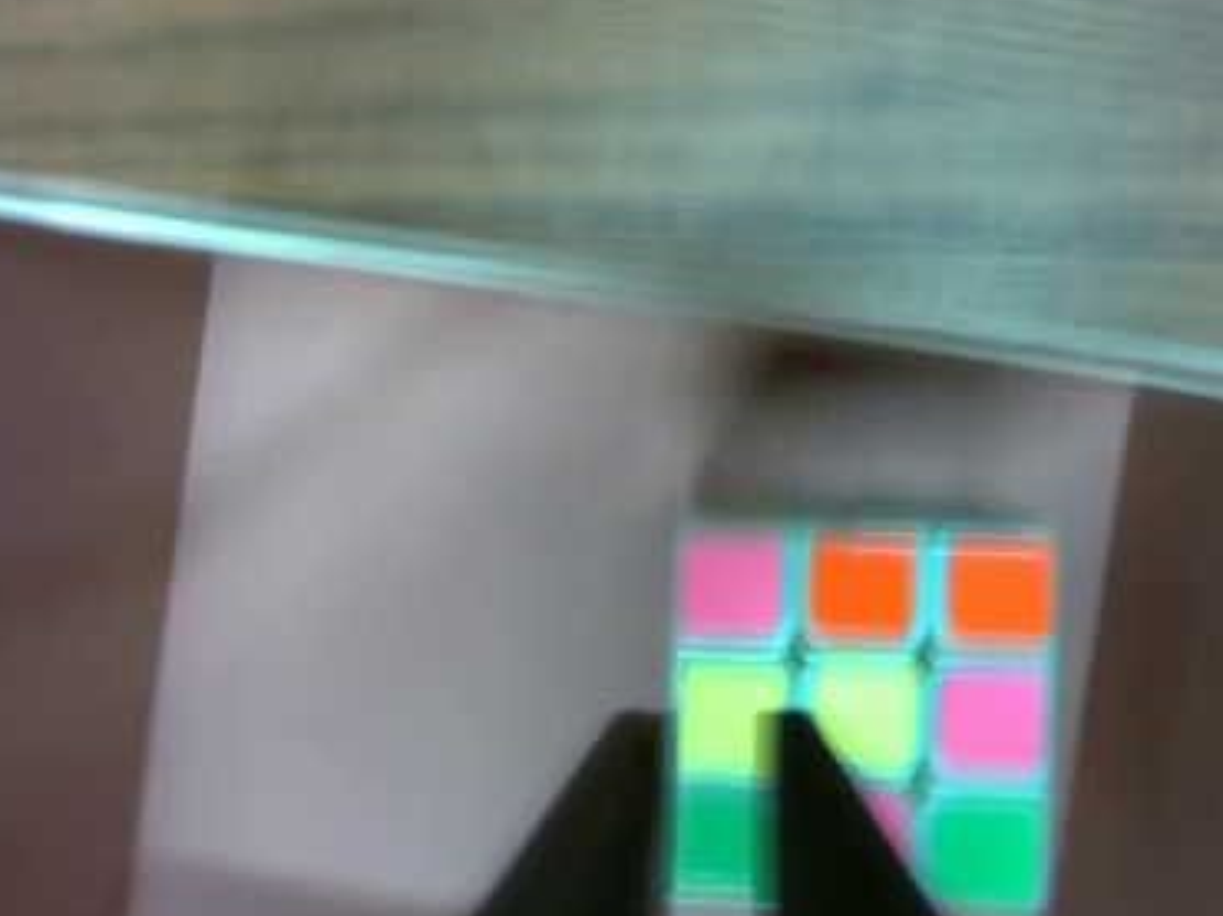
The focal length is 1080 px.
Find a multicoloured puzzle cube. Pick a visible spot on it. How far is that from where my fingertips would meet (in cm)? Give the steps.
Where the fingertips would meet: pixel (692, 773), depth ≈ 9.5 cm
Multicoloured puzzle cube: pixel (877, 626), depth ≈ 15.4 cm
Ahead = object depth - fingertip depth = 15.4 - 9.5 = 5.9 cm
Right of the fingertips ≈ 2.6 cm
Down from the fingertips ≈ 0.1 cm
Distance = √(ahead² + right² + down²) = √(5.9² + 2.6² + 0.1²) = 6.4 cm
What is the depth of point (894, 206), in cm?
21.2
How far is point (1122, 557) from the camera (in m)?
0.21
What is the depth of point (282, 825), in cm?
22.0
